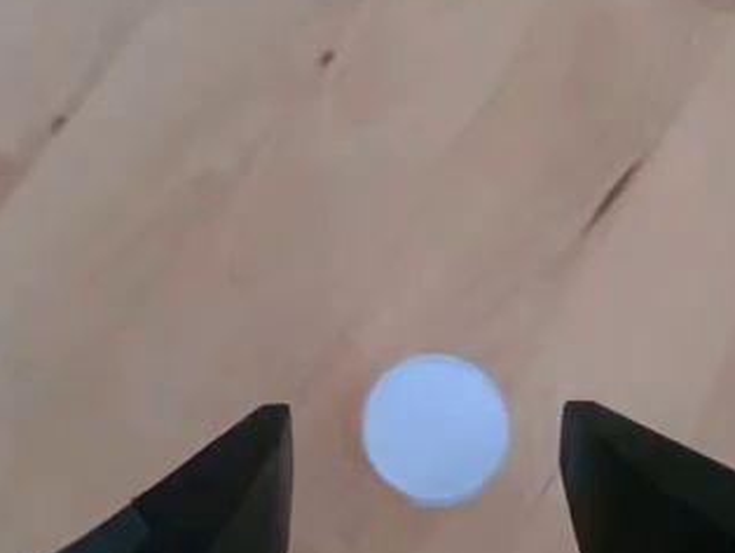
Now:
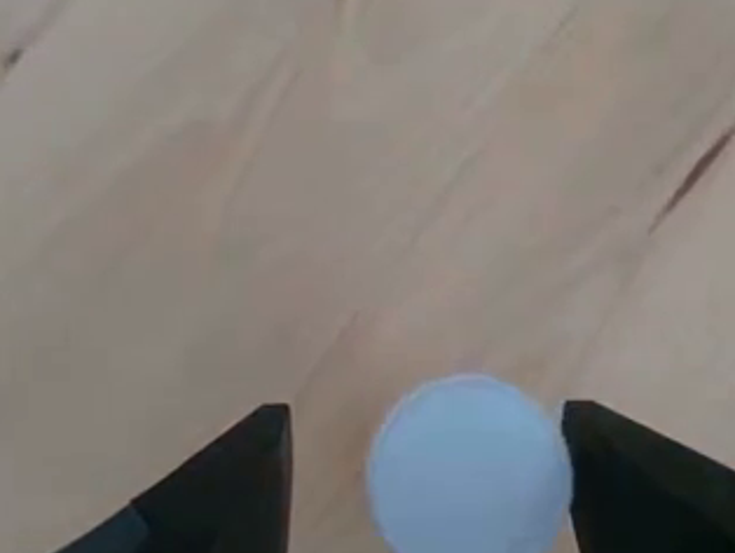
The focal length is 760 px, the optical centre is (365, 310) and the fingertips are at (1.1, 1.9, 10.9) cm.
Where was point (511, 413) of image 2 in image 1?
[469, 379]
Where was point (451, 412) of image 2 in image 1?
[424, 382]
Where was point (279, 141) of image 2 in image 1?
[276, 186]
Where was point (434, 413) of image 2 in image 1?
[411, 382]
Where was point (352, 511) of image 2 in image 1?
[349, 468]
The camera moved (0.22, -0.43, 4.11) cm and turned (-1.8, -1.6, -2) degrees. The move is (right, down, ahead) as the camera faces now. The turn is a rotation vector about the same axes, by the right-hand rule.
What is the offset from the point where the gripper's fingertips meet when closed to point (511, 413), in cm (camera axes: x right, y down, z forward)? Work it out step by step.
Same point in image 1: (469, 379)
Lens distortion: small
With the camera's turn undone = (469, 379) rotated by (1.8, 1.6, 2) degrees = (488, 359)
Parallax in y = 359 - 413 = -54 px
Pixels from centre = 359 - 310 = 49 px
Depth = (focal length * move down - pixels from centre * move ahead) / parallax = (760 * (-0.43) - 49 * 4.11) / (-54) = (-326.8 - 201.39) / (-54) = -528.19 / (-54) = 9.8 cm
Right of the camera = (x - centre x) * depth / focal length = (511 - 365) * 9.8 / 760 = 1.9 cm
Down from the camera = (y - centre y) * depth / focal length = (413 - 310) * 9.8 / 760 = 1.3 cm
From the fingertips = (right, down, depth) - fingertips = (1.9, 1.3, 9.8) - (1.1, 1.9, 10.9) = (0.8, -0.6, -1.1) cm
Between the fingers? yes
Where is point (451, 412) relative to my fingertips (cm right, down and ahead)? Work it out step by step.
Same point in image 1: (424, 382)
Lens distortion: small
With the camera's turn undone = (424, 382) rotated by (1.8, 1.6, 2) degrees = (443, 361)
Parallax in y = 361 - 412 = -51 px
Pixels from centre = 361 - 310 = 51 px
Depth = (focal length * move down - pixels from centre * move ahead) / parallax = (760 * (-0.43) - 51 * 4.11) / (-51) = (-326.8 - 209.61) / (-51) = -536.41 / (-51) = 10.5 cm
Right of the camera = (x - centre x) * depth / focal length = (451 - 365) * 10.5 / 760 = 1.2 cm
Down from the camera = (y - centre y) * depth / focal length = (412 - 310) * 10.5 / 760 = 1.4 cm
From the fingertips = (right, down, depth) - fingertips = (1.2, 1.4, 10.5) - (1.1, 1.9, 10.9) = (0.1, -0.5, -0.4) cm
Between the fingers? yes
